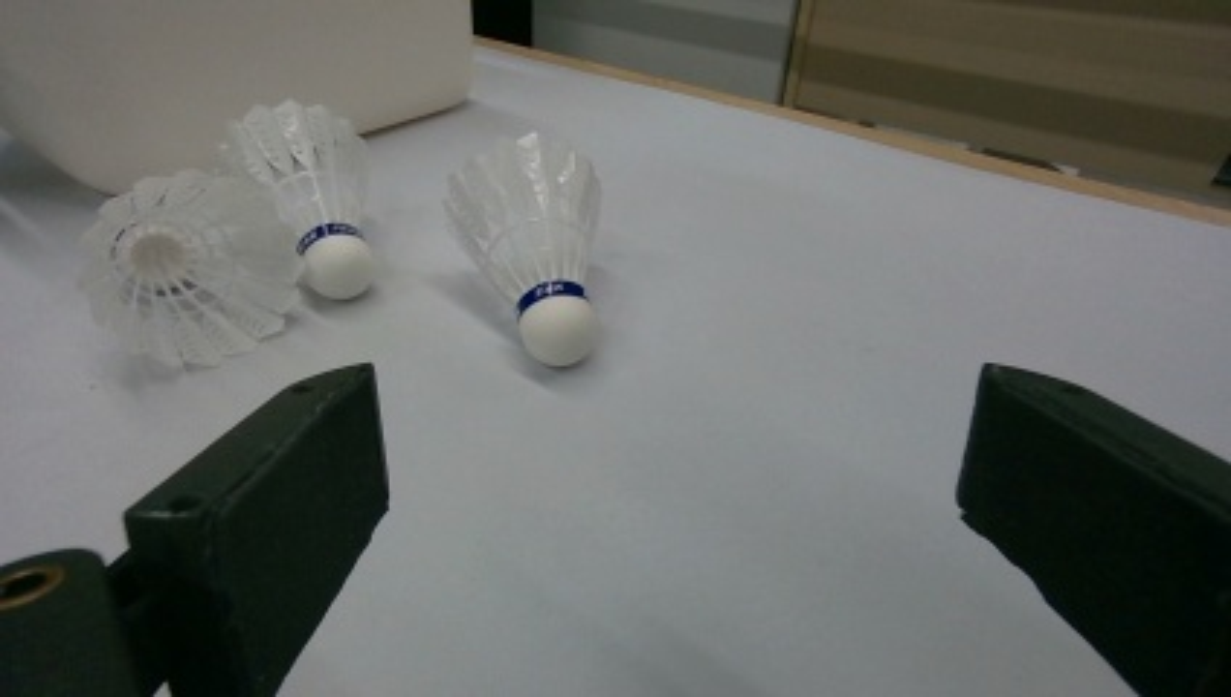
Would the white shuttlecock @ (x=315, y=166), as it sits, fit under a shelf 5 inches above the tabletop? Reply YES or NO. YES
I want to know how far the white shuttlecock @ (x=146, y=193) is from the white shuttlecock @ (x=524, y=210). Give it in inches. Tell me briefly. My estimate is 4.8 inches.
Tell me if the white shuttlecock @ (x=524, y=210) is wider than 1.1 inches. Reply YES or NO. YES
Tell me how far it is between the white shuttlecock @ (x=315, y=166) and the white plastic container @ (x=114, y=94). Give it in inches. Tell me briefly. Estimated: 4.5 inches.
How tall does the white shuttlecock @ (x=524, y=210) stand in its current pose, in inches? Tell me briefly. It's 2.1 inches tall.
